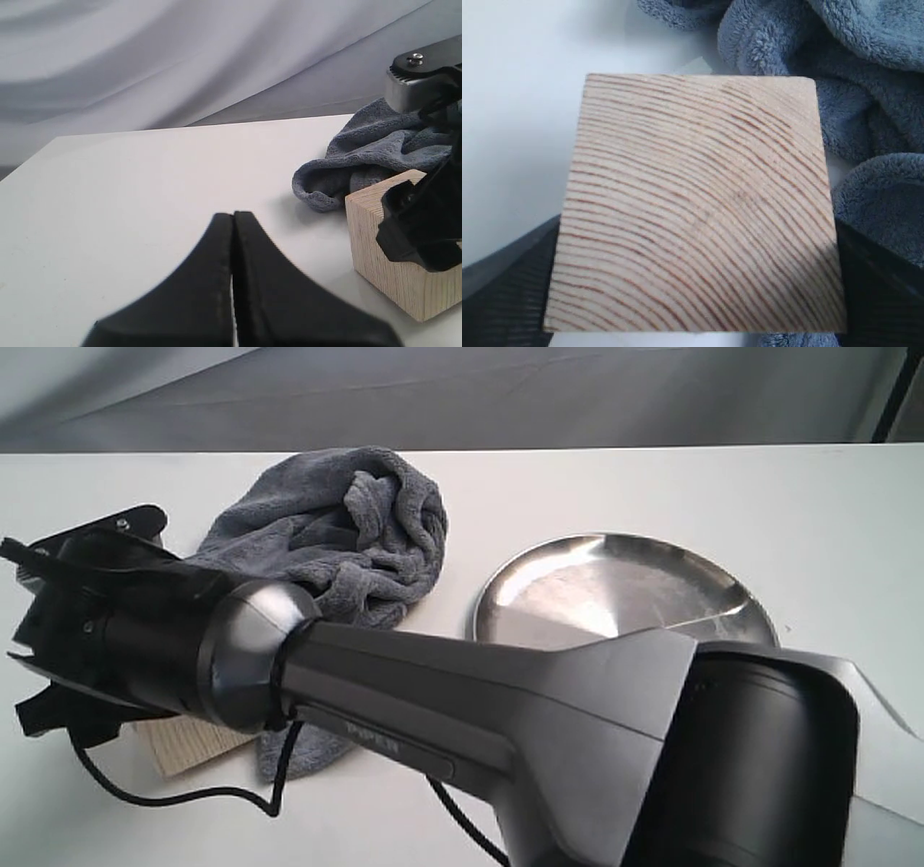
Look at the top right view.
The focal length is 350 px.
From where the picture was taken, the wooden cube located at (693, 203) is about 0.091 m away.
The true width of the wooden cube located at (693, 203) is 0.069 m.
